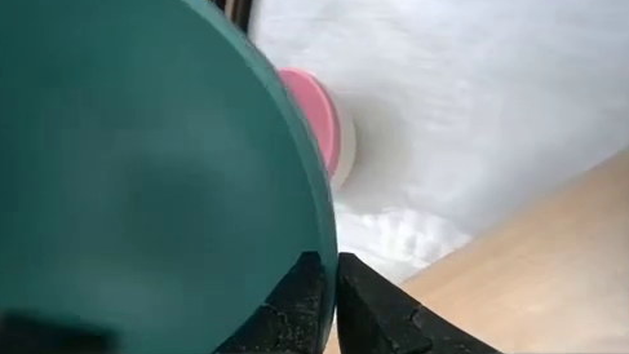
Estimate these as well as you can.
Estimate how far the light-wood shelf at [545, 248] lies from the point at [116, 237] in the physical scene.
[A] 21.7 cm [B] 11.3 cm [C] 3.1 cm [D] 5.9 cm
=> A
Find the depth of the point at [172, 146].
[A] 48.3 cm [B] 27.0 cm [C] 15.1 cm
=> C
Pick the farther one: the light-wood shelf at [545, 248] or the point at [351, 145].
[A] the light-wood shelf at [545, 248] [B] the point at [351, 145]
=> B
Please verify whether the lens is less than 25 cm from the point at [329, 47].
[A] No [B] Yes
=> A
